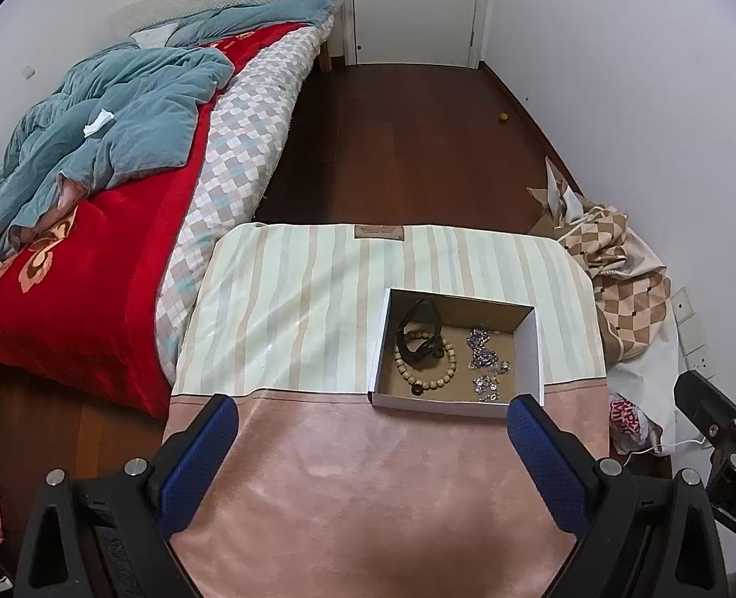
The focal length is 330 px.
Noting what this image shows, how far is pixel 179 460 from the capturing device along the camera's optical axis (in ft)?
0.233

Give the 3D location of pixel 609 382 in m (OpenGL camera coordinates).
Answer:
(0.630, -0.218, -0.678)

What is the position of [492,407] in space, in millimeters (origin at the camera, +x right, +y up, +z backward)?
(128, -112, -312)

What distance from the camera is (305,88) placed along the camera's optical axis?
5.529 feet

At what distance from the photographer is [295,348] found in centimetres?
40.2

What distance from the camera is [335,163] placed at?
128.8 cm

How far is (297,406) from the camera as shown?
1.212 feet

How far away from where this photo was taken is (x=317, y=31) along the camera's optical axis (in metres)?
1.133

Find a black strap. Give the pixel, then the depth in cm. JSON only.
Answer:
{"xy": [421, 330], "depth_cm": 40.8}

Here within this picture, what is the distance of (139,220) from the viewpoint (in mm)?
461

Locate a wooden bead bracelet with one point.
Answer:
[425,364]

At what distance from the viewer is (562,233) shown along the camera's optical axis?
30.85 inches

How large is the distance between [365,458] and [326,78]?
84.47 inches

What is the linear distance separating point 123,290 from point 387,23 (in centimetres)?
220.3

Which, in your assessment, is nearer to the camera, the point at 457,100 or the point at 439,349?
the point at 439,349

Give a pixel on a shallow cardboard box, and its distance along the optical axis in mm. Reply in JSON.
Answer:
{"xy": [458, 360], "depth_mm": 396}

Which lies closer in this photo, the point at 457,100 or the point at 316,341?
the point at 316,341

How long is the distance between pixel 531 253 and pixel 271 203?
3.228ft

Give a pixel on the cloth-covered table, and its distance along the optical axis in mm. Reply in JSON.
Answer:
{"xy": [369, 501], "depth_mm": 316}

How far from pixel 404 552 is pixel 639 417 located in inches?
26.16

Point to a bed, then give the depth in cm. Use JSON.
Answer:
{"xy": [98, 236], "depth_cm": 45.1}

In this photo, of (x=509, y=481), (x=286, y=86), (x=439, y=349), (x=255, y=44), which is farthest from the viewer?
(x=255, y=44)
